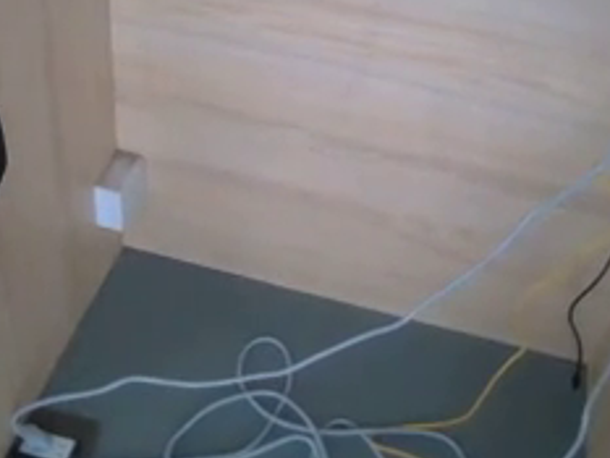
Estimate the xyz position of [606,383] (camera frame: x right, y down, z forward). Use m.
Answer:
(0.424, 0.217, 1.263)

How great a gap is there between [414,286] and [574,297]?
236 millimetres

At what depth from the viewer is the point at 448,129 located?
114.6 cm

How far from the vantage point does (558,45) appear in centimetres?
103.2

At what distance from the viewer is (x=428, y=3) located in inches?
40.31

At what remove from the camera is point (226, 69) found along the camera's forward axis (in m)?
1.14

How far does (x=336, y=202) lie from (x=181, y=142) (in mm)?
241

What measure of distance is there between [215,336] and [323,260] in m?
0.20

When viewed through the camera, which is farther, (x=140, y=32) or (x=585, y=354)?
(x=585, y=354)

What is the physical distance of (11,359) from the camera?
112.5 centimetres

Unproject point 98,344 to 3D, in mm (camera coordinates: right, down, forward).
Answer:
(-317, 175, 1331)

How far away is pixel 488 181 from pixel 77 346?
2.155 ft

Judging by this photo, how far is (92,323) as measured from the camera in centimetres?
135.0

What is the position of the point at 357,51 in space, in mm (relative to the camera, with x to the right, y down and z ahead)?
(65, -224, 1085)

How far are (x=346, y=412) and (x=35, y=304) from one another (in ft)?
1.56

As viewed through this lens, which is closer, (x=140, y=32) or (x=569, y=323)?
(x=140, y=32)

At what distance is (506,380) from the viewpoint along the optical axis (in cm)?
134.3

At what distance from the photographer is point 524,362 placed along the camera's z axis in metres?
1.36

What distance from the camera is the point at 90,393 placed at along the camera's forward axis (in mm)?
1286

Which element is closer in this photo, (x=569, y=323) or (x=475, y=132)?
(x=475, y=132)

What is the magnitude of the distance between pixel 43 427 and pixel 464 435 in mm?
604
